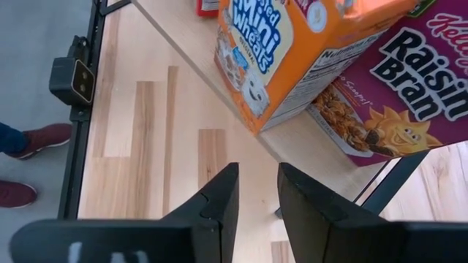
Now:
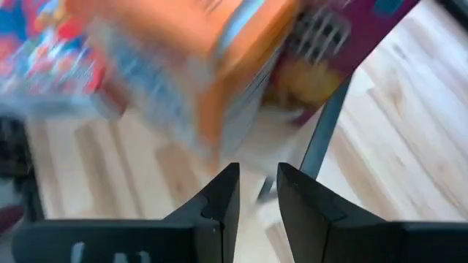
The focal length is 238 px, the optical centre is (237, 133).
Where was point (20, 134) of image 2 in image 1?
[93, 68]
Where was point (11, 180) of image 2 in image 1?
[72, 105]
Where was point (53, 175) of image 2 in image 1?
[106, 115]
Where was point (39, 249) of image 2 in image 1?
on the gripper
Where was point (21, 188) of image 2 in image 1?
[77, 115]
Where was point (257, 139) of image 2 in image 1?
[315, 162]
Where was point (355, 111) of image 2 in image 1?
hidden
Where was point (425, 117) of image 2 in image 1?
[465, 203]
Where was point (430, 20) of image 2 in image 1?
out of view
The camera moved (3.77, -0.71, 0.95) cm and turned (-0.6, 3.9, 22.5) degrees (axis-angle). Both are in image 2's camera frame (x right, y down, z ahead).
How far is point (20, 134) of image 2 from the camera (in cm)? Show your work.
Match in image 1: (93, 68)
Lens distortion: small
With the camera's turn undone = (93, 68) rotated by (0.6, -3.9, -22.5) degrees = (55, 129)
Shift in x = 55 - 20 = 35 px
Pixels from centre = 55 - 237 = -182 px
Depth = (focal length · move right - pixels from centre · move ahead) / shift = (238 · 3.77 - (-182) · 0.95) / 35 = (897.26 - (-172.9)) / 35 = 1070.16 / 35 = 30.6 cm
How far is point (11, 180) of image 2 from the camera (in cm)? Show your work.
Match in image 1: (72, 105)
Lens distortion: small
With the camera's turn undone = (72, 105) rotated by (0.6, -3.9, -22.5) degrees = (49, 173)
Shift in x = 49 - 11 = 38 px
Pixels from centre = 49 - 237 = -188 px
Depth = (focal length · move right - pixels from centre · move ahead) / shift = (238 · 3.77 - (-188) · 0.95) / 38 = (897.26 - (-178.6)) / 38 = 1075.86 / 38 = 28.3 cm
